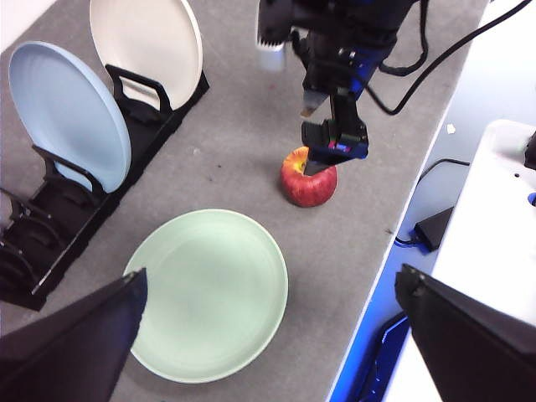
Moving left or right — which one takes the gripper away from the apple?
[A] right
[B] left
B
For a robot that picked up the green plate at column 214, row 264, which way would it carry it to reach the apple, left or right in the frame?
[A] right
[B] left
A
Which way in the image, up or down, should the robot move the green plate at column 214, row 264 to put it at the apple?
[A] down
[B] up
B
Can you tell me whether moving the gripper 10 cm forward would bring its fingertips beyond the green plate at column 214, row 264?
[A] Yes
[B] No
B
